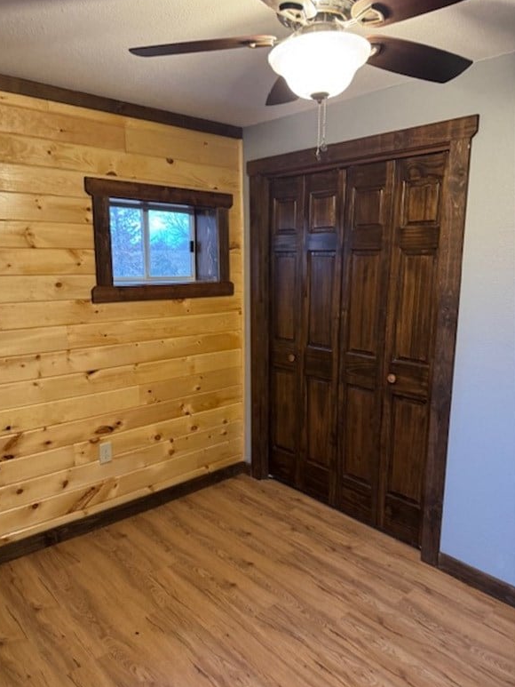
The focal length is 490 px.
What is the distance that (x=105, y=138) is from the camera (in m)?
2.58

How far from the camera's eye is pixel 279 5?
113cm

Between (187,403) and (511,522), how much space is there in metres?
1.89

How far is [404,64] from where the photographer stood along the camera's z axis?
1.42 metres

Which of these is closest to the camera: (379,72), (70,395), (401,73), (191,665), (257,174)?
(401,73)

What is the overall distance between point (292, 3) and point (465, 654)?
2.28 meters

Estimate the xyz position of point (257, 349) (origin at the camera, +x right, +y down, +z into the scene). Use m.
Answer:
(0.00, 0.04, 3.29)

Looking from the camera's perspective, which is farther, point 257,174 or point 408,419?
point 257,174

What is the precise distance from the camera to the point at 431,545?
245 centimetres

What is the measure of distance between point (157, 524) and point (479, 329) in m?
2.04

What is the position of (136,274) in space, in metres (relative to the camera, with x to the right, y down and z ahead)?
(-0.72, -0.41, 2.89)

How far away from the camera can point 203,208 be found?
3.11 metres

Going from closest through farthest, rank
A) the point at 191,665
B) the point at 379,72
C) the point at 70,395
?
the point at 191,665 < the point at 379,72 < the point at 70,395

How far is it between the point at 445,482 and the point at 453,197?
1.33m

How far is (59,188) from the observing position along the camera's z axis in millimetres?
2441

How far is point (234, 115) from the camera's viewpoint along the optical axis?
284 centimetres

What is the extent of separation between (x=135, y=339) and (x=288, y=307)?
0.97 m

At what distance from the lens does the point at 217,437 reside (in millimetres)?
3337

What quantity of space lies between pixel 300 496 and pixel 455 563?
1.06m

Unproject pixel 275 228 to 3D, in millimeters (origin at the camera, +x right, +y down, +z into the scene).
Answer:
(115, -725, 3095)

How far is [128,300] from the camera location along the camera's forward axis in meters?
2.74

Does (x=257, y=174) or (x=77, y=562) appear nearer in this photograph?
(x=77, y=562)
